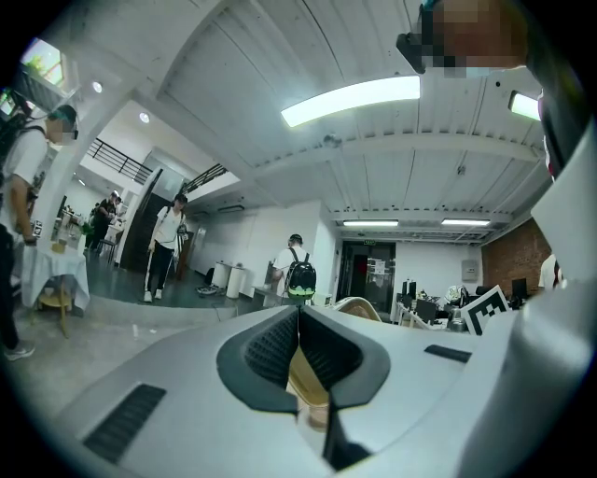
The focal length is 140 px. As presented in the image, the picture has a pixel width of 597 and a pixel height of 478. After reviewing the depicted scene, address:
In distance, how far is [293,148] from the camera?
2112 mm

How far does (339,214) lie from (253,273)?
116.66 inches

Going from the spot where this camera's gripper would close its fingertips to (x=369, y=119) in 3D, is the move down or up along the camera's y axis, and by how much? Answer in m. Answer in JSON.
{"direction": "up", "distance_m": 1.573}

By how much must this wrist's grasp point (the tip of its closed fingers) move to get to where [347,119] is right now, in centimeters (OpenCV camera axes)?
(61.4, -159.7, 134.5)

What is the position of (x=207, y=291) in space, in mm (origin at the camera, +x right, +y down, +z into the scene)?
(-2111, 1228, 2823)

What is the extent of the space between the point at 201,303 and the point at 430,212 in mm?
5581

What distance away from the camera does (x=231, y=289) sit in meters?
3.254

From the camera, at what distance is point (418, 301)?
6.019ft

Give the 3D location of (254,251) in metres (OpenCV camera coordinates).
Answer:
(-1.290, 0.374, 3.942)

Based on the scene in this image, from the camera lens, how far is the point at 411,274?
4271mm

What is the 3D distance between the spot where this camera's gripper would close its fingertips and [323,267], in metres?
3.683

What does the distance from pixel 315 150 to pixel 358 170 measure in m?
0.897

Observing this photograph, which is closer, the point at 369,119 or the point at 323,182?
the point at 369,119

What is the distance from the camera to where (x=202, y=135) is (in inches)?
67.63

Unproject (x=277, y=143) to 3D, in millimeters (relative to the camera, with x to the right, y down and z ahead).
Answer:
(-353, -1555, 2042)

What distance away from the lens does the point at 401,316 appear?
3058 mm

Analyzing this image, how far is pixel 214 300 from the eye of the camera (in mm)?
2620

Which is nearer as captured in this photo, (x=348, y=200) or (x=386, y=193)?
(x=386, y=193)

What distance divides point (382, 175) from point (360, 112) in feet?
4.356

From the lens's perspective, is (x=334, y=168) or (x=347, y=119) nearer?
(x=347, y=119)

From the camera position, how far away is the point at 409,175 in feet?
6.839

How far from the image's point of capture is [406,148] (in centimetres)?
142.4

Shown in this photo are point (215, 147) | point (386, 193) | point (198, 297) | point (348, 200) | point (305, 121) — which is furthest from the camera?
point (348, 200)

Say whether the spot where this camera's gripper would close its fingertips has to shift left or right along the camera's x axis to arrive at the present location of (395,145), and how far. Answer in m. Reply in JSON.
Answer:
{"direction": "right", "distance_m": 1.283}

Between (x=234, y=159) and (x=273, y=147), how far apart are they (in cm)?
79.6

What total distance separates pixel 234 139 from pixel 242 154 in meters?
0.360

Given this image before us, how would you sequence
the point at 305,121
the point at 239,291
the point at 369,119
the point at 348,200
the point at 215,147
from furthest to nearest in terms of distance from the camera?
the point at 239,291
the point at 348,200
the point at 215,147
the point at 369,119
the point at 305,121
